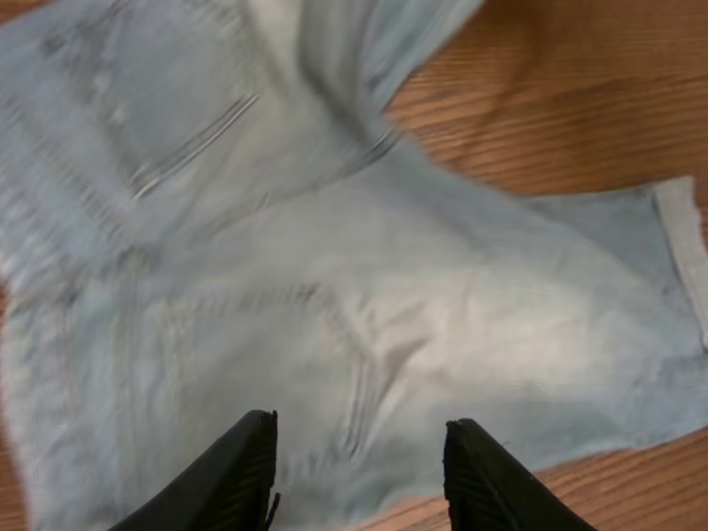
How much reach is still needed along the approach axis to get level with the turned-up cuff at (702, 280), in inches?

~11.3 inches

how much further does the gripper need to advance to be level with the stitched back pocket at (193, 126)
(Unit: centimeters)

~28.8 centimeters

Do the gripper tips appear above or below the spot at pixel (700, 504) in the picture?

above

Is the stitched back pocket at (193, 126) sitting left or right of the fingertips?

left

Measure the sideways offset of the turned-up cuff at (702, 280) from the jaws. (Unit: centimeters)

right by 28.6 centimeters

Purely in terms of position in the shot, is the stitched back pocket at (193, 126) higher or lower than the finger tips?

higher

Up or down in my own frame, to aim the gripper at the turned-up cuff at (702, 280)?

down

